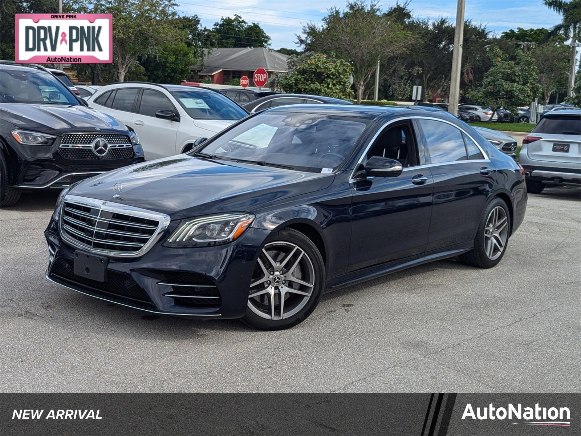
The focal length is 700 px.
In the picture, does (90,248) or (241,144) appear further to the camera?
(241,144)

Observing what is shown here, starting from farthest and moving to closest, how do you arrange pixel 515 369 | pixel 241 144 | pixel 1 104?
pixel 1 104 → pixel 241 144 → pixel 515 369

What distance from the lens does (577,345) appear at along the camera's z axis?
4988mm

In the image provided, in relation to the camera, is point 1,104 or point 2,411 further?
point 1,104

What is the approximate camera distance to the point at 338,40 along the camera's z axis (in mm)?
40000

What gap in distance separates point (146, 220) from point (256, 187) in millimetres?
830

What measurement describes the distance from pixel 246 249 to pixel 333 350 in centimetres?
87

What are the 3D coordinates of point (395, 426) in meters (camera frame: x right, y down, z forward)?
(0.53, 1.06, 3.56)

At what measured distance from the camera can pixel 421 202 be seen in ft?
19.8

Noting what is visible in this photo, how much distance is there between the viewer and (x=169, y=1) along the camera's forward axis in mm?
52250

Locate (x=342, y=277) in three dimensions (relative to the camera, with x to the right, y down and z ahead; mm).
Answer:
(402, 458, 5398)

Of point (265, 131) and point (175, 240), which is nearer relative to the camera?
point (175, 240)

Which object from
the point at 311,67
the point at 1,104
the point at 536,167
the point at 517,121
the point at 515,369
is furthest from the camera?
the point at 517,121

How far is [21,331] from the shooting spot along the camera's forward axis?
468 cm

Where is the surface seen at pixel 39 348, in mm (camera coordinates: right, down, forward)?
(-1563, 809, 4379)

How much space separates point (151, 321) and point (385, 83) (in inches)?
2156

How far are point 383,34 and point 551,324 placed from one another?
36.4 metres

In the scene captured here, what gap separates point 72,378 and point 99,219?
1.20 m

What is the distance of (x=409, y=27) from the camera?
177ft

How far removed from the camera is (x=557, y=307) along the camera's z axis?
5926mm

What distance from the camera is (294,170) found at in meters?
5.47

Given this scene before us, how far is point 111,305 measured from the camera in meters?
5.25

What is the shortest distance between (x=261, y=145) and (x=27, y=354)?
8.63ft
